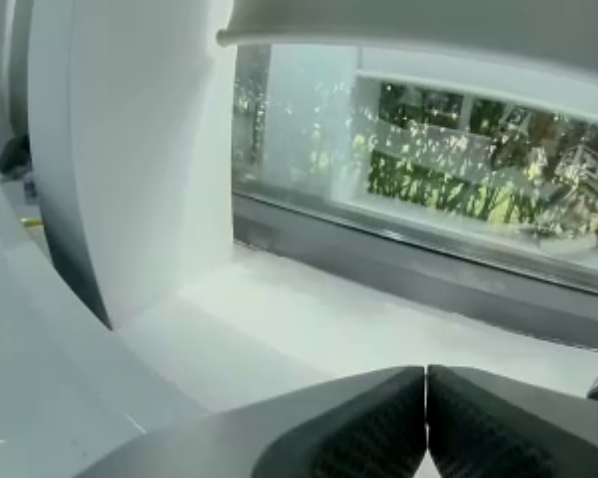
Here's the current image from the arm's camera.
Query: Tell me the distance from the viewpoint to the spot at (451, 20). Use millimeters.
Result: 182 mm
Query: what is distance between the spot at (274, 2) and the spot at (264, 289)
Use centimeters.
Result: 35.0 cm
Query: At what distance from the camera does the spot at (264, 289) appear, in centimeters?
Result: 44.0 cm
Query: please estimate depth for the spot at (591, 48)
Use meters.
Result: 0.122 m
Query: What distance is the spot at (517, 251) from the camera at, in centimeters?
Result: 40.9 cm
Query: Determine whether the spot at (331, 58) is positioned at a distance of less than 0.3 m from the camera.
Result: no
